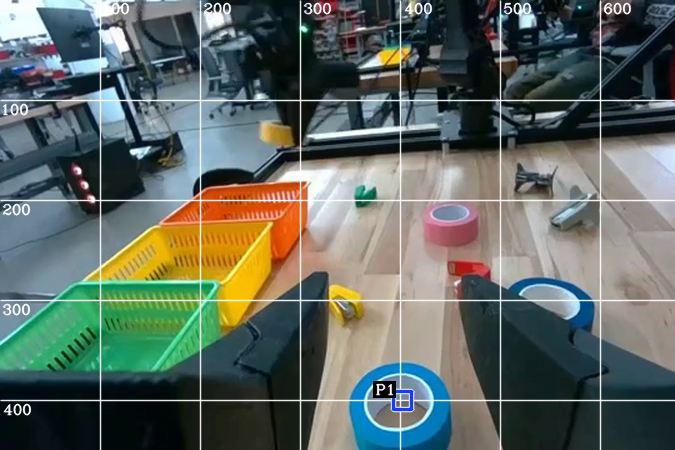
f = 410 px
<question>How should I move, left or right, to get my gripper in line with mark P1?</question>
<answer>Right.</answer>
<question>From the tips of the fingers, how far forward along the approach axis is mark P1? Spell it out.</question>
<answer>Eleven centimetres.</answer>
